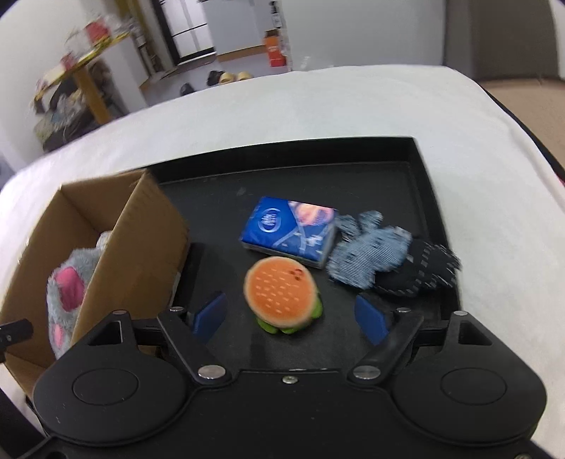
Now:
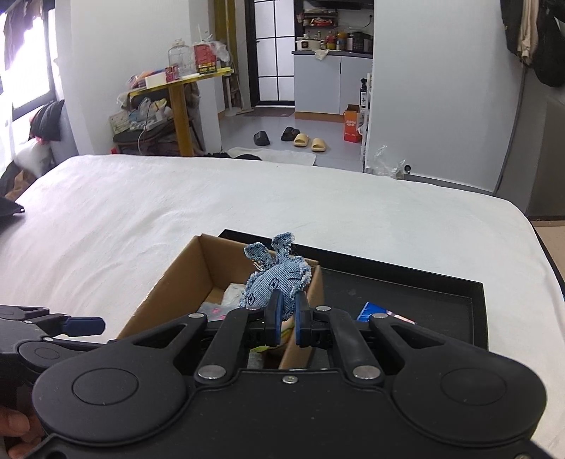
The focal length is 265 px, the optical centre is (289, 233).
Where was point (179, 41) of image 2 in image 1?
[73, 30]
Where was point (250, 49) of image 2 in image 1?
[157, 13]
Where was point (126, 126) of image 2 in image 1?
[51, 130]
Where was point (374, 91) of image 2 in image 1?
[283, 8]
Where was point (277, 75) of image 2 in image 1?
[190, 28]
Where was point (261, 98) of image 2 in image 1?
[181, 55]
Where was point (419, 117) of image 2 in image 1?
[338, 20]
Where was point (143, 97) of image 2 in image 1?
[58, 96]
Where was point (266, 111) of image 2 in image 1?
[189, 66]
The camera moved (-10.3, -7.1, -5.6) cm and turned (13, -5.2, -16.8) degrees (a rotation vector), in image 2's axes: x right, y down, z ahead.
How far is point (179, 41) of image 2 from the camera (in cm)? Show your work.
Match in image 1: (73, 30)
Lens distortion: too large to triangulate
Depth ≈ 98.1 cm
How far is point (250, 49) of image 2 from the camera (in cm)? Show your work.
Match in image 1: (157, 13)
Lens distortion: too large to triangulate
Depth ≈ 260.1 cm
